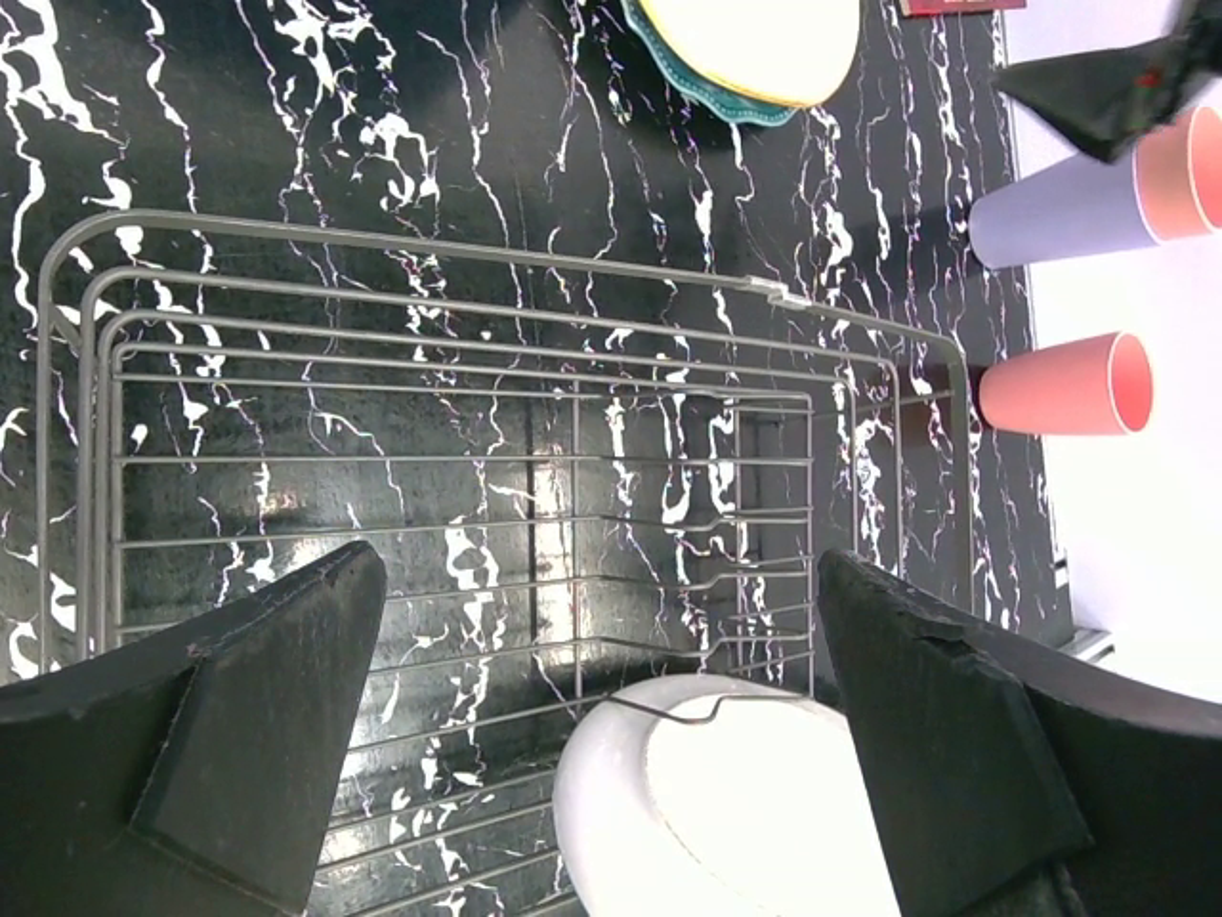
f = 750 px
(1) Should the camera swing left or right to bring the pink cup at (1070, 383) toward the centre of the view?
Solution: Right.
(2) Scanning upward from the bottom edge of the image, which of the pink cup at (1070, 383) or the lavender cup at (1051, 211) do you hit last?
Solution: The lavender cup.
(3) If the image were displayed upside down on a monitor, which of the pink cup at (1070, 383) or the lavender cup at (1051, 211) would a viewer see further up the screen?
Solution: The pink cup.
